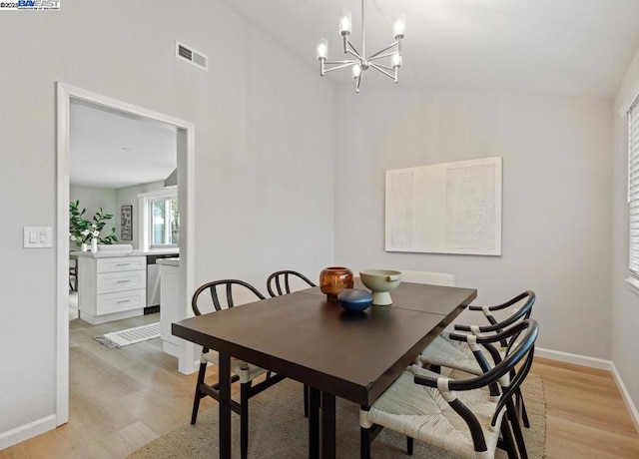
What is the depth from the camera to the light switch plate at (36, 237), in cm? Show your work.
Edges: (23, 237), (52, 237)
True size parallel to the image plane ≈ 17.0 cm
Size in pixels = 52 − 23 = 29 px
Focal length ≈ 320 px
Depth = focal length × true size ÷ size in pixels = 320 × 17.0 ÷ 29 = 187.6 cm
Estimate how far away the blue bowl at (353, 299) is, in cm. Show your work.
Edges: (337, 300), (373, 300)
True size parallel to the image plane ≈ 17.6 cm
Size in pixels = 373 − 337 = 36 px
Depth = focal length × true size ÷ size in pixels = 320 × 17.6 ÷ 36 = 156.4 cm
